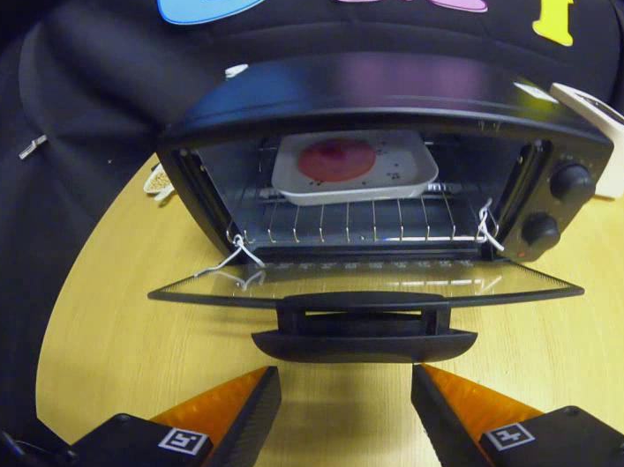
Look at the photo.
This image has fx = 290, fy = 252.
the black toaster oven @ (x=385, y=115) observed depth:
14.5cm
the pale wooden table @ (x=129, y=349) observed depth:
27.0cm
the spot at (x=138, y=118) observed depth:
65.5cm
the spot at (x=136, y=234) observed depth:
40.6cm
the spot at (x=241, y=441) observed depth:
7.7cm
